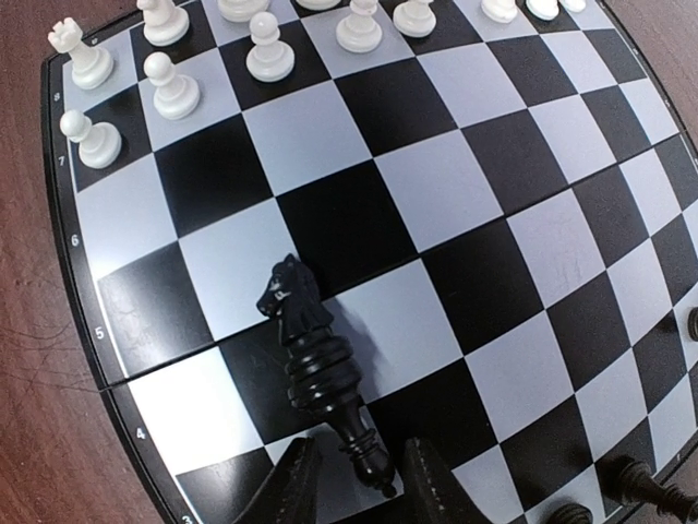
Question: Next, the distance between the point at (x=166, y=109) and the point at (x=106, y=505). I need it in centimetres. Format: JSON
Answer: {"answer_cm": 14.7}

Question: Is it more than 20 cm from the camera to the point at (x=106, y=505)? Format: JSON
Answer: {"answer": false}

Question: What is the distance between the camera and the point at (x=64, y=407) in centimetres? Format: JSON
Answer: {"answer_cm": 10.3}

